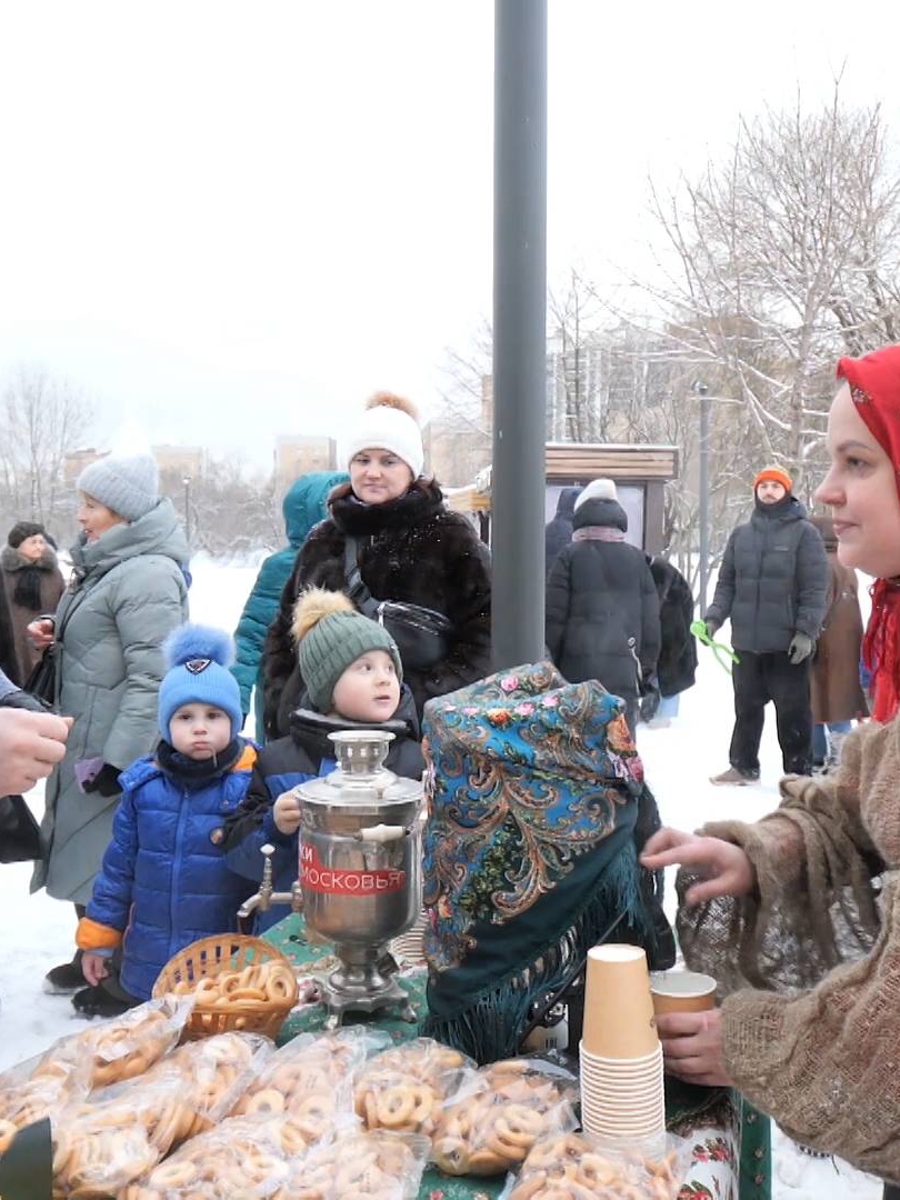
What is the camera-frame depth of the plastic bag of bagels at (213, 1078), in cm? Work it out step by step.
Edges: (154, 1071), (259, 1034)
Actual span parallel to the image plane ≈ 14.7 cm
Apparent span = sqrt((259 - 154)^2 + (1071 - 1034)^2) = 111 px
Focal length ≈ 1100 px
Depth = focal length * actual span / apparent span = 1100 * 14.7 / 111 = 145.7 cm
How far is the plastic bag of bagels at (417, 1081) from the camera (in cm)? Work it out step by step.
Edges: (353, 1080), (460, 1080)
Actual span parallel to the image plane ≈ 13.8 cm
Apparent span = 460 - 353 = 107 px
Depth = focal length * actual span / apparent span = 1100 * 13.8 / 107 = 141.9 cm
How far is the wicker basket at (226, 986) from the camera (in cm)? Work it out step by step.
Edges: (154, 986), (299, 986)
Actual span parallel to the image plane ≈ 24.0 cm
Apparent span = 299 - 154 = 145 px
Depth = focal length * actual span / apparent span = 1100 * 24.0 / 145 = 182.1 cm
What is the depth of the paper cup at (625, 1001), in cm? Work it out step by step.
Edges: (620, 943), (620, 1059)
Actual span parallel to the image plane ≈ 14.1 cm
Apparent span = 1059 - 943 = 116 px
Depth = focal length * actual span / apparent span = 1100 * 14.1 / 116 = 133.7 cm
